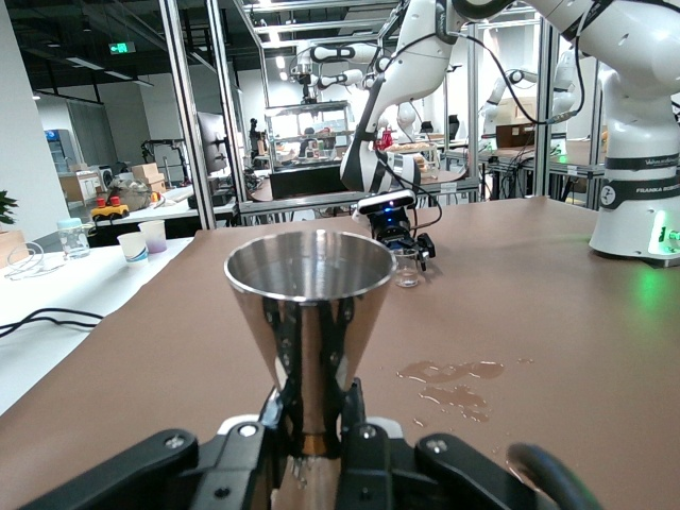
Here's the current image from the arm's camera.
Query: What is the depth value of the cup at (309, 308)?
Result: 3.9 inches
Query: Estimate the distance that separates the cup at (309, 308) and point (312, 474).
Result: 2.7 inches
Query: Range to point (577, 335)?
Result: 21.0 inches
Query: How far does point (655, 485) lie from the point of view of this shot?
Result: 12.3 inches
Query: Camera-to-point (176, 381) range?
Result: 20.2 inches
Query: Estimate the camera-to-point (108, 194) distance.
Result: 79.1 inches
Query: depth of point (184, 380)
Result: 20.2 inches
